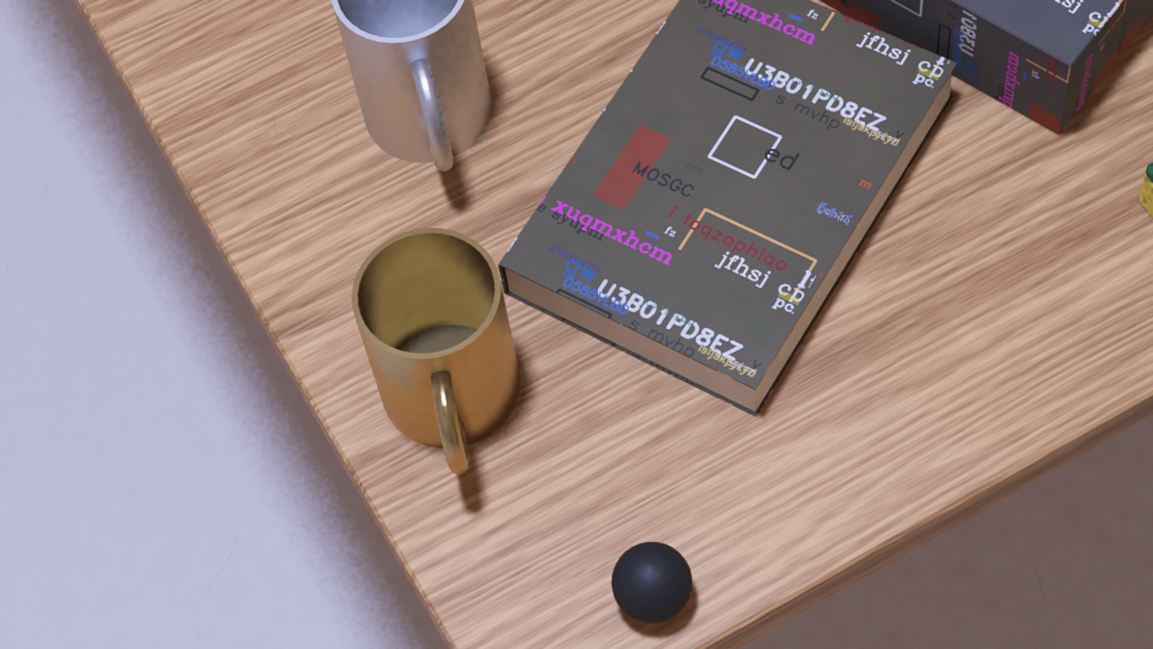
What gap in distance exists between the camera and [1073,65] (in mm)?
1276

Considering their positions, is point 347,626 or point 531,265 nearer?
point 531,265

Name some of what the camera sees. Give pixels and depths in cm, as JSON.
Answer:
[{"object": "mug", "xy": [435, 314], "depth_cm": 128.7}]

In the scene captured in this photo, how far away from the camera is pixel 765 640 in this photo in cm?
188.9

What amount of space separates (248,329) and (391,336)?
0.80m

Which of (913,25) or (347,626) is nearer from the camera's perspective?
(913,25)

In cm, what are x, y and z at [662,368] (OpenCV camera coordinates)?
(4.5, 2.3, 128.1)

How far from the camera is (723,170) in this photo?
4.264 ft

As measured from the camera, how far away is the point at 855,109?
4.304 feet

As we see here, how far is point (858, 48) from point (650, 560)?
1.054 feet

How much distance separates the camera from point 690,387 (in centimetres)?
127.6

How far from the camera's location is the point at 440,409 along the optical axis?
1.19 meters

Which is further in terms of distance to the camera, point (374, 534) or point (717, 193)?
point (374, 534)

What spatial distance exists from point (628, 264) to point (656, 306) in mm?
29

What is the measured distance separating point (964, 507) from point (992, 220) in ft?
0.54

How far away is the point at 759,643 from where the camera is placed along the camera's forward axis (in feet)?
6.20

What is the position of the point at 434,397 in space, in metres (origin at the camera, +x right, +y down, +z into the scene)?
(-0.069, 0.036, 1.189)

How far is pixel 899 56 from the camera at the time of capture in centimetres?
132.6
